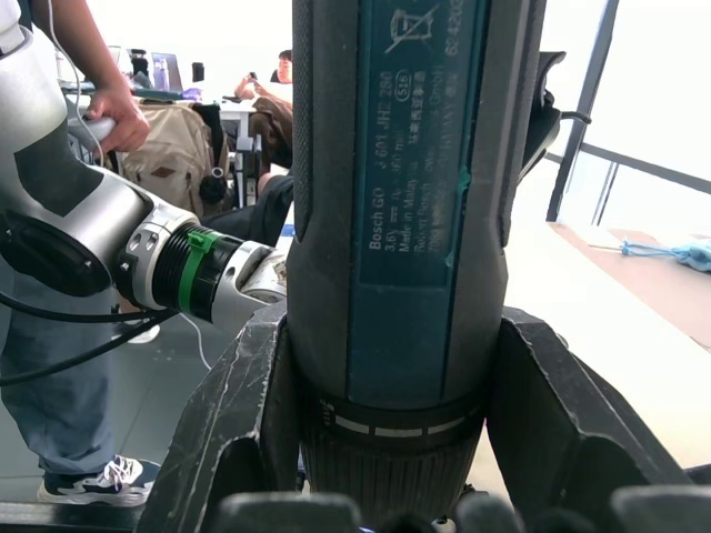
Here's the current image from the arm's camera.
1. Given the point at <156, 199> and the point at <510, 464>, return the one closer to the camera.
the point at <510, 464>
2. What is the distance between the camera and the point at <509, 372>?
Depth: 2.9 inches.
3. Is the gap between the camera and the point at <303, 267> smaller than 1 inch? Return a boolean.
false
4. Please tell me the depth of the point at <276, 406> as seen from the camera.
2.5 inches, roughly.
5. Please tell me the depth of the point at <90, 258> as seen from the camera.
Around 9.7 inches.
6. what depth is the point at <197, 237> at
That's 10.6 inches.
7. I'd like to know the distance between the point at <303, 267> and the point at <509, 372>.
I'd say 1.5 inches.
